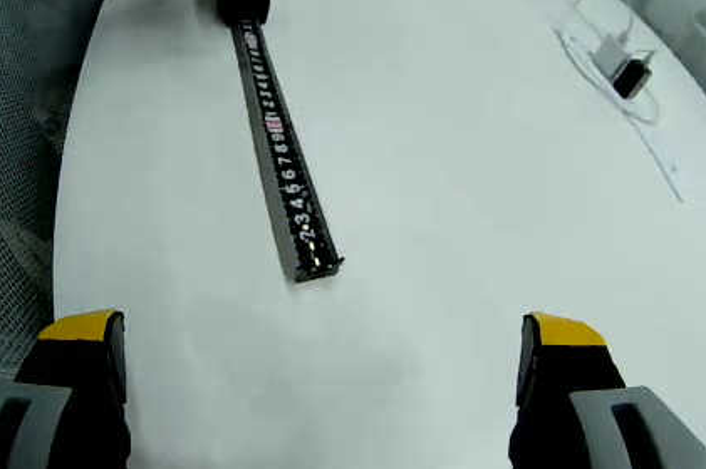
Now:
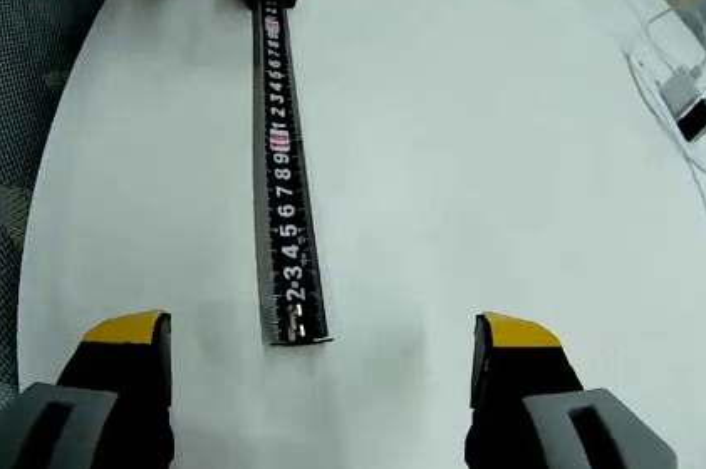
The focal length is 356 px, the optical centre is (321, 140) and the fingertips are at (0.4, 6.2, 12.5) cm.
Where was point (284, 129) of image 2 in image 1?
[276, 117]
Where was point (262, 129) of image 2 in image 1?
[260, 121]
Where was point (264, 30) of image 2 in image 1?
[244, 41]
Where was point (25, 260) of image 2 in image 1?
[56, 275]
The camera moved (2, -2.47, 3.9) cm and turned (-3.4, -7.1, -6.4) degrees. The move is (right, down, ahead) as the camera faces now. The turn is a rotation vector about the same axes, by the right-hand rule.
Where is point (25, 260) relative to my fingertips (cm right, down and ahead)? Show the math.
Match in image 1: (56, 275)
Lens distortion: too large to triangulate
Estimated depth: about 13.8 cm
Right of the camera: about -16.3 cm
Down from the camera: about 6.6 cm
From the fingertips = (right, down, depth) - fingertips = (-16.3, 6.6, 13.8) - (0.4, 6.2, 12.5) = (-16.7, 0.4, 1.3) cm
Is that point where the fingertips would close? no
